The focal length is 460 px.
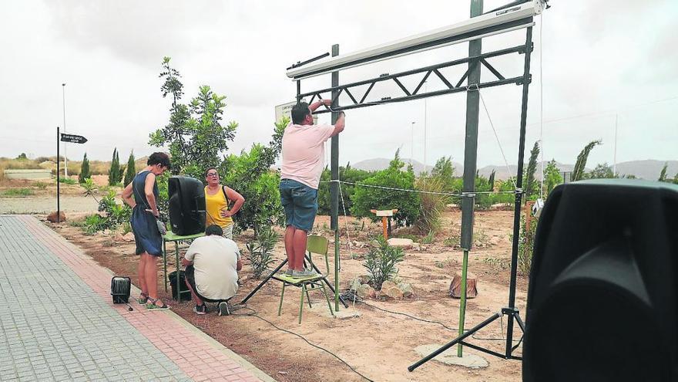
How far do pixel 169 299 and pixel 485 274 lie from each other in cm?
524

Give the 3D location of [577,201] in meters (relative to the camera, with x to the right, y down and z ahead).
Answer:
(0.70, 0.03, 1.35)

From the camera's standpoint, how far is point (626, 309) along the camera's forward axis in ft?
3.84

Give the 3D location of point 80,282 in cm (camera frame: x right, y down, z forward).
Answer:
(-401, 141, 717)

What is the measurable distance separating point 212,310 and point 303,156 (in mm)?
2346

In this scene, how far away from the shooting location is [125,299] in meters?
5.86

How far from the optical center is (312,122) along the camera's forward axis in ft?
17.0

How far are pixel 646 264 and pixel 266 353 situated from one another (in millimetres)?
3771

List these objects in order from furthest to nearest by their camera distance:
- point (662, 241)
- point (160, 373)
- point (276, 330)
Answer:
point (276, 330), point (160, 373), point (662, 241)

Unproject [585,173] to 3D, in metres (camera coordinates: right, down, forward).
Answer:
(4.76, -0.34, 8.91)

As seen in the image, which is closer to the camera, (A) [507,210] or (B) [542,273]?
(B) [542,273]

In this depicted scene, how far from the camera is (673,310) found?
110 cm

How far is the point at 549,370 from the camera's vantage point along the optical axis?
1.38 m

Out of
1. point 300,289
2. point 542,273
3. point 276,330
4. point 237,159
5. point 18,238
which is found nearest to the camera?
point 542,273

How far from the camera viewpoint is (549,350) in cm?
138

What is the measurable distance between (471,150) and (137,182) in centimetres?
385

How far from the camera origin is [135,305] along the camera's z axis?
19.0ft

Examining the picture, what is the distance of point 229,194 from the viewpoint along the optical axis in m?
6.45

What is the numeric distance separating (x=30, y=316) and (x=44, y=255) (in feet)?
16.4

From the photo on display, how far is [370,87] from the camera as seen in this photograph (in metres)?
4.97

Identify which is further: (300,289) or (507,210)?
(507,210)

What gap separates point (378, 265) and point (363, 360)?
9.25ft

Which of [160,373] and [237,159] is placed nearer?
[160,373]
